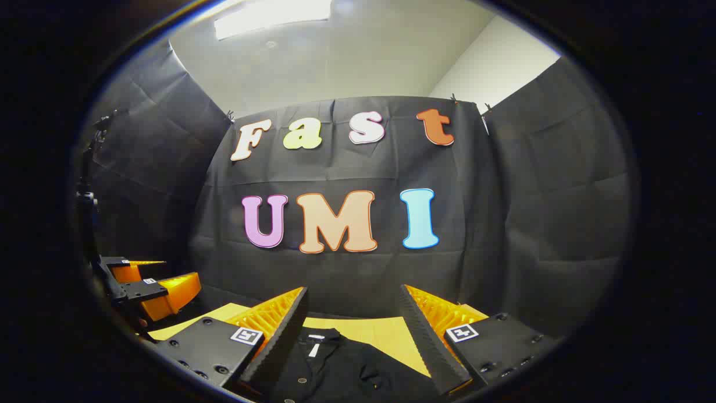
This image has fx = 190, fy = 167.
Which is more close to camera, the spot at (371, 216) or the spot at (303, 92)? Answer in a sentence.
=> The spot at (371, 216) sits closer.
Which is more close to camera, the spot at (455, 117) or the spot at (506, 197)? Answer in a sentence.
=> The spot at (506, 197) sits closer.
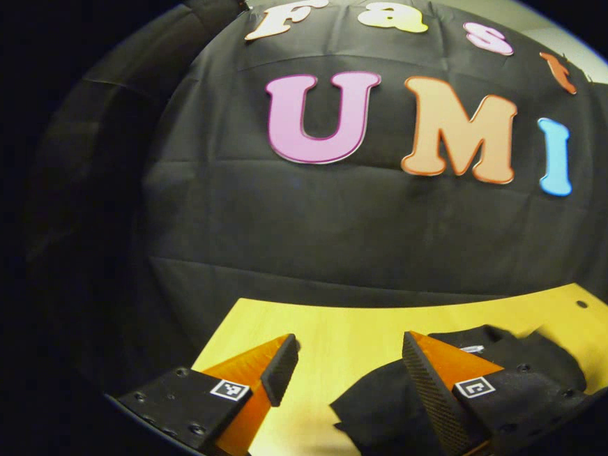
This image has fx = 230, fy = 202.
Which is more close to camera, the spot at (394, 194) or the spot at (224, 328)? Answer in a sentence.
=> The spot at (224, 328) sits closer.
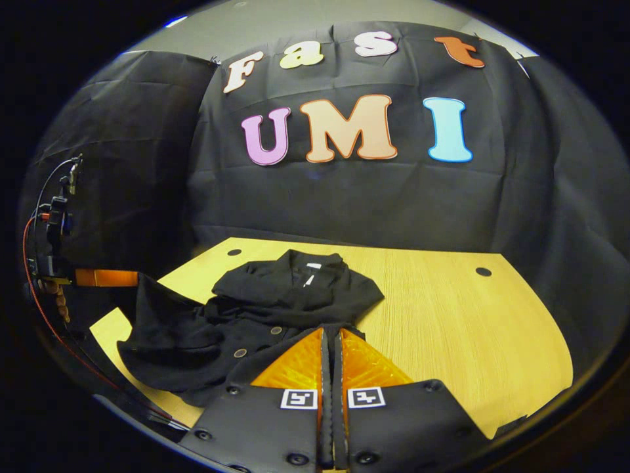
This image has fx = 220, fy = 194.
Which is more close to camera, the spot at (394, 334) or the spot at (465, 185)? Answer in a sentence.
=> The spot at (394, 334) sits closer.
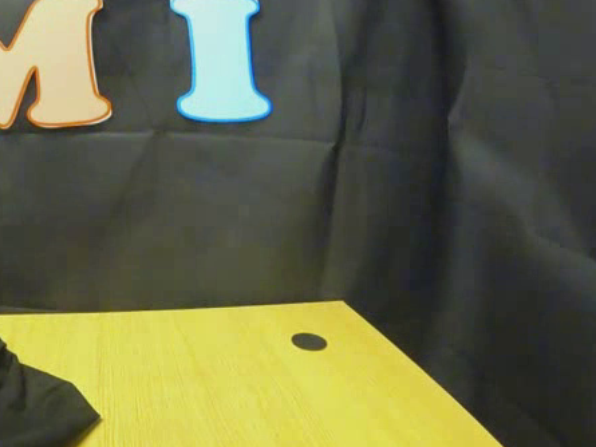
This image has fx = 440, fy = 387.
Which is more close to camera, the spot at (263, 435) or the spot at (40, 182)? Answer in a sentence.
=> The spot at (263, 435) sits closer.
